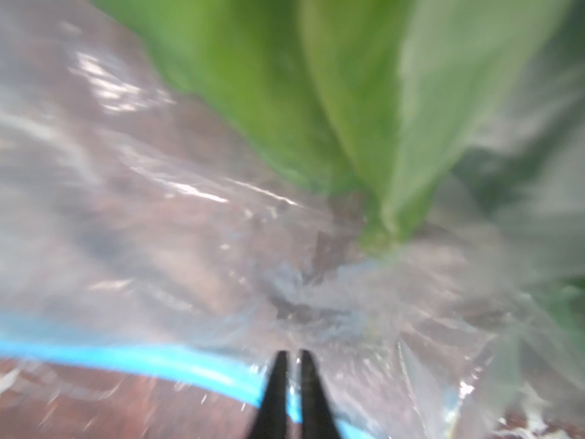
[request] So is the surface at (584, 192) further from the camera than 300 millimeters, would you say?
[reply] No
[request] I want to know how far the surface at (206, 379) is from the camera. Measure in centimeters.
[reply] 11.8 centimeters
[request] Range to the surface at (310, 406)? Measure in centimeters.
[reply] 6.6 centimeters
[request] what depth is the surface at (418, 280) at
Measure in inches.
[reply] 4.6 inches
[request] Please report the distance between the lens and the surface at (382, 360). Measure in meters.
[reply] 0.121 meters
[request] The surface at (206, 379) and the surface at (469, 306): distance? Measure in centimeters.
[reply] 13.2 centimeters
